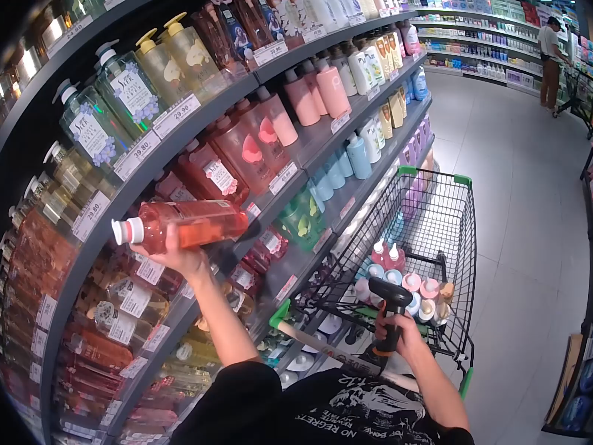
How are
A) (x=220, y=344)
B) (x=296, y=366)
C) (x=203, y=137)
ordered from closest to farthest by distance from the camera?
(x=220, y=344) → (x=203, y=137) → (x=296, y=366)

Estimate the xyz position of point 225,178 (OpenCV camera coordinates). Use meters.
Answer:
(-0.183, -0.114, 0.562)

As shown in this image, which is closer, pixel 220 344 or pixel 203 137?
pixel 220 344

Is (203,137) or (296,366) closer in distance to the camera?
(203,137)

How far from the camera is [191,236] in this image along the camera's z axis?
0.362m

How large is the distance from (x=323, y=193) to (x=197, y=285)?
693mm

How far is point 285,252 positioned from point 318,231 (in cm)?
15.8

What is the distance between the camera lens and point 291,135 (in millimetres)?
710

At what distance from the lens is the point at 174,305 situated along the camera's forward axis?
495mm

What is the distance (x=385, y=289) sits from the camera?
421 mm

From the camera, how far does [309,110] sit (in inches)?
29.02

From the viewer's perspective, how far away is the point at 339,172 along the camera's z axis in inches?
37.00

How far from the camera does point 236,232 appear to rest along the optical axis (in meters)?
0.431

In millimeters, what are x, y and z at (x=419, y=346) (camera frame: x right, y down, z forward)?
(231, 239, 341)

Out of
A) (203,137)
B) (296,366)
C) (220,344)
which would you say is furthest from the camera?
(296,366)

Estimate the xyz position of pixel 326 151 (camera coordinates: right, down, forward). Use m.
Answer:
(0.086, -0.211, 0.656)

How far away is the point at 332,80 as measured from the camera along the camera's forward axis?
613mm

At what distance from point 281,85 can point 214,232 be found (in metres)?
0.546

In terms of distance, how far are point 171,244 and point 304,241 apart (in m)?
0.557

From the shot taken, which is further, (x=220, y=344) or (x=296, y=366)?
(x=296, y=366)

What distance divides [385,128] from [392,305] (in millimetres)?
885

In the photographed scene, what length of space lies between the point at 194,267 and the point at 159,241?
69 mm

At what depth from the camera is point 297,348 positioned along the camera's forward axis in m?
0.961
